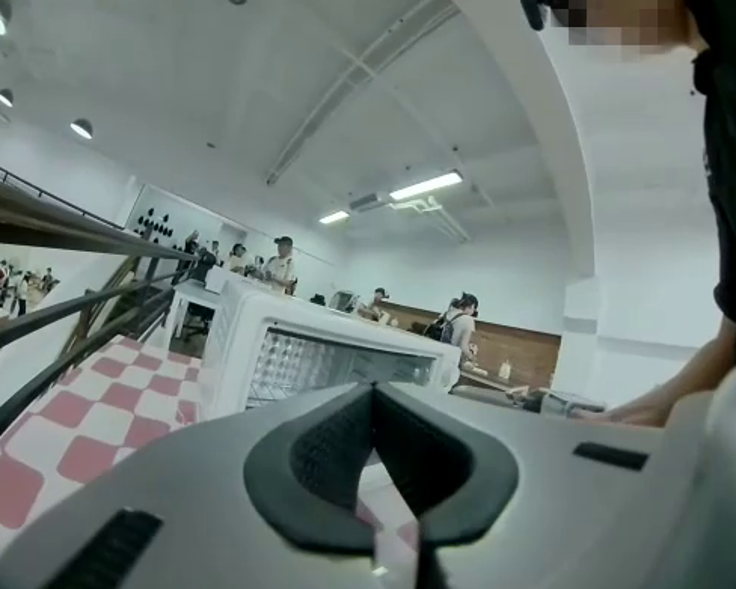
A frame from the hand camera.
Question: how far away is the spot at pixel [198, 339] from the camera in this shot
Answer: 8.8 ft

Question: Which sits in front relative to the camera, the spot at pixel [196, 103] or the spot at pixel [242, 229]?
Answer: the spot at pixel [196, 103]

Question: The spot at pixel [542, 178] from the spot at pixel [196, 103], distance?
Answer: 18.8 ft

Question: The spot at pixel [356, 95] from the spot at pixel [198, 339], distance?
Answer: 12.2 ft

Question: Say the depth of the spot at pixel [542, 178].
Answer: 7.7 ft

Question: In this image, which is closer: the spot at pixel [275, 216] or the spot at pixel [463, 219]?
Answer: the spot at pixel [463, 219]

Question: I want to know how far the spot at pixel [242, 229] is from the spot at pixel [463, 219].
Answer: 16.6 ft

